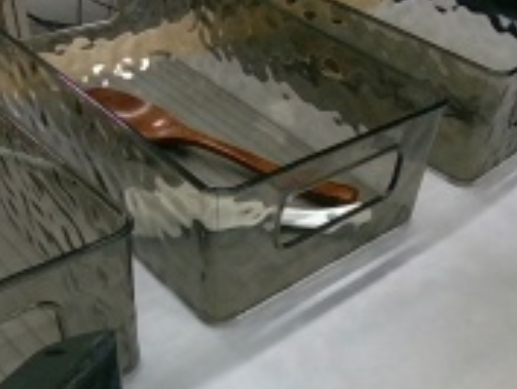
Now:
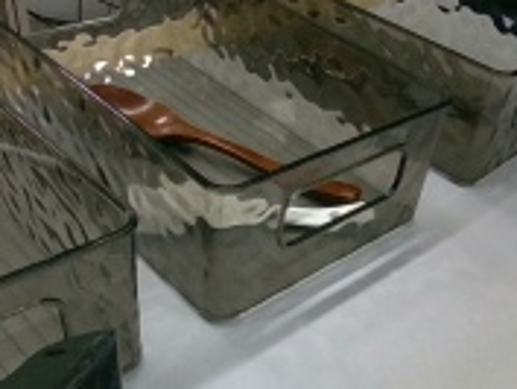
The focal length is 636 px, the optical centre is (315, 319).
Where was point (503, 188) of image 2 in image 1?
[500, 187]
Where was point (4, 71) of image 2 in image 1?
[1, 76]
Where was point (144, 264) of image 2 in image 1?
[141, 267]
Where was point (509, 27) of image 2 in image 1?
[506, 27]
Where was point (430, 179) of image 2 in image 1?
[427, 179]
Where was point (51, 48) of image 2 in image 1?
[48, 51]
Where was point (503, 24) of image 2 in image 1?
[500, 24]
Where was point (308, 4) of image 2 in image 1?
[304, 5]
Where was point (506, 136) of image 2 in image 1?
[503, 135]
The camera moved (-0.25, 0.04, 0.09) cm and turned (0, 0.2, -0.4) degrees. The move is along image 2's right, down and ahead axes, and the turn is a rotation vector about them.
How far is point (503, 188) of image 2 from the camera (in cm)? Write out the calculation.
Match in image 1: (500, 187)
Lens distortion: small
With the camera's turn undone = (500, 187) rotated by (0, -0.2, 0.4) degrees = (499, 188)
Parallax in x = 499 - 503 = -4 px, too small to triangulate
Depth by eye ~ 41.4 cm
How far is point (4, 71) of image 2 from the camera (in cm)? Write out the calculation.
Match in image 1: (1, 76)
Lens distortion: small
With the camera's turn undone = (1, 76) rotated by (0, -0.2, 0.4) degrees = (0, 73)
Parallax in x = 0 - 4 = -4 px, too small to triangulate
Depth by eye ~ 34.6 cm
